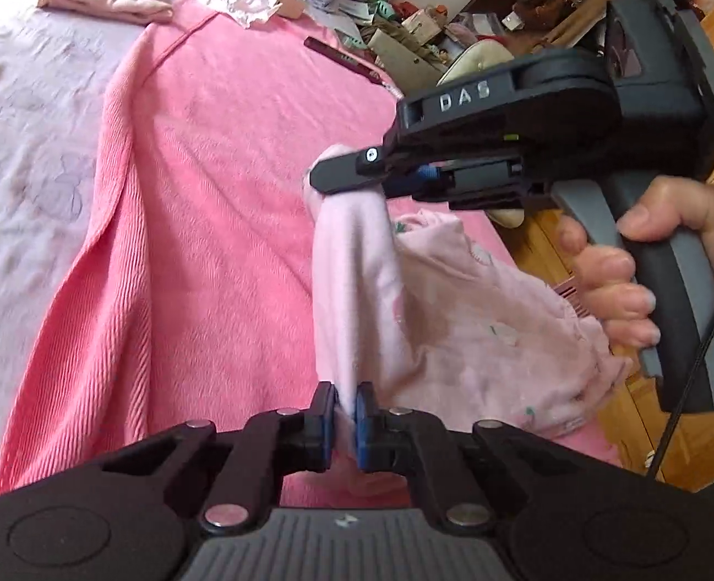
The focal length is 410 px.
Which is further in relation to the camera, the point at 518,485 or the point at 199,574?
the point at 518,485

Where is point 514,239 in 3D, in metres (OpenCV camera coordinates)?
(0.569, -0.185, 1.409)

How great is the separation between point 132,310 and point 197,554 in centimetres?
11.6

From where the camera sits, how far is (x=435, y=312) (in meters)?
0.27

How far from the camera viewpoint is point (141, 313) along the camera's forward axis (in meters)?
0.14

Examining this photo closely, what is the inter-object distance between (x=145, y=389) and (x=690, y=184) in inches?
8.88

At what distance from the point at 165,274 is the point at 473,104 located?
14.6 cm

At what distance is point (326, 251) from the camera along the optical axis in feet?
0.63

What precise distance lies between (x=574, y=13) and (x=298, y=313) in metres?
1.69

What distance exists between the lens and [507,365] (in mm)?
279

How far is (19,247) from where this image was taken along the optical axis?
130mm

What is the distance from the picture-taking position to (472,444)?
3.49 inches

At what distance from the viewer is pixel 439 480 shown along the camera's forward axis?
0.227 feet

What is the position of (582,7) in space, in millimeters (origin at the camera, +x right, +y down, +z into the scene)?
(874, -1094, 1132)

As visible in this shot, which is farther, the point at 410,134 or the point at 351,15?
the point at 351,15

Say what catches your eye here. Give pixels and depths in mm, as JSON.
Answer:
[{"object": "pale pink garment", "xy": [458, 314], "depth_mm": 283}, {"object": "pink towel", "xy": [238, 160], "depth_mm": 263}]

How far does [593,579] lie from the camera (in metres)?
0.04

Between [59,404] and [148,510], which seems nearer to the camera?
[148,510]
